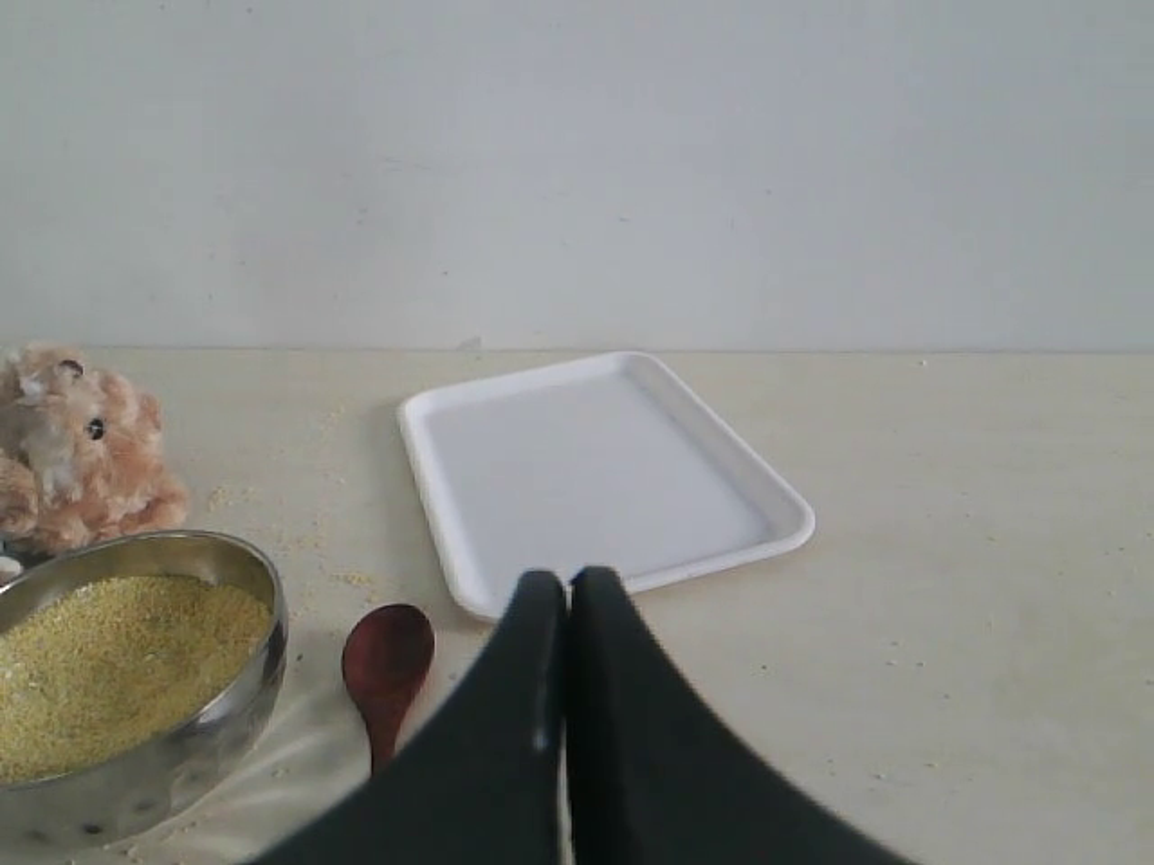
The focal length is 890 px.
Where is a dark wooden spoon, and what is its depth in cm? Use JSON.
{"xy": [386, 658], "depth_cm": 40.1}
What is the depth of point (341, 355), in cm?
73.3
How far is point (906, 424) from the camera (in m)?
0.575
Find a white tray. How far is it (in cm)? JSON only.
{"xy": [567, 467], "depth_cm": 55.1}
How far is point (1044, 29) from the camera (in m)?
0.542
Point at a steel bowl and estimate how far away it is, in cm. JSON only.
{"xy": [101, 802], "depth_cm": 29.6}
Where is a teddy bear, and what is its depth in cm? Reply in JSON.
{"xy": [85, 478], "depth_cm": 43.5}
